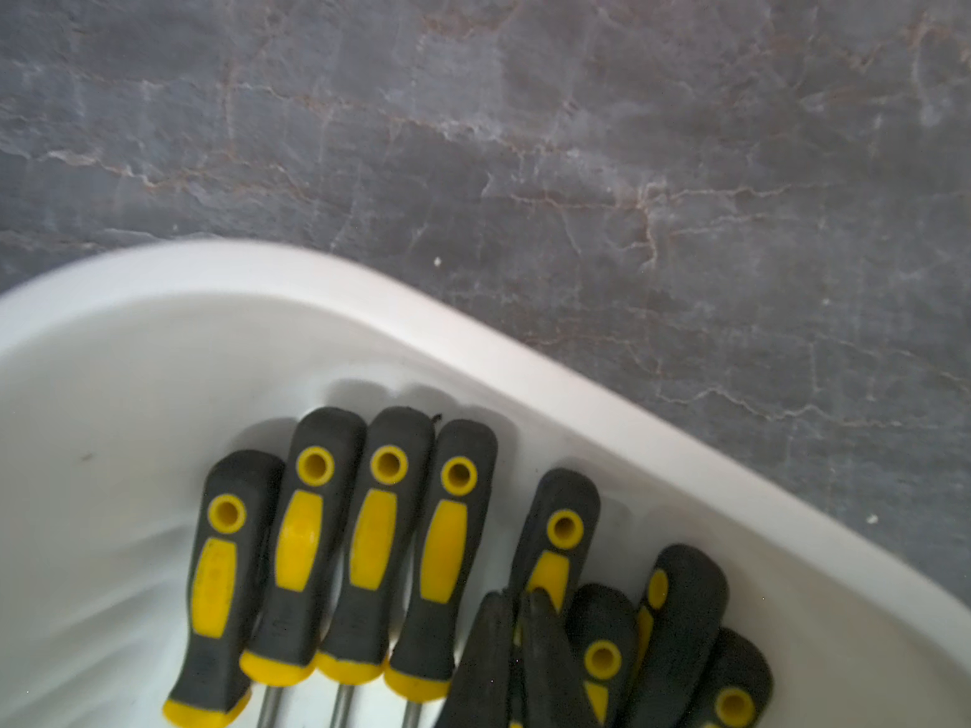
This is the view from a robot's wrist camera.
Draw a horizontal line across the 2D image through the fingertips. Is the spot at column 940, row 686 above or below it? below
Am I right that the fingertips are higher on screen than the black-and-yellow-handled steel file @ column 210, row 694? yes
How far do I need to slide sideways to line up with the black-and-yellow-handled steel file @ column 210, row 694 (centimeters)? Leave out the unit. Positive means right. -7.2
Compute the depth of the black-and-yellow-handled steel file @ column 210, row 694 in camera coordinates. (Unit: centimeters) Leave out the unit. 9.7
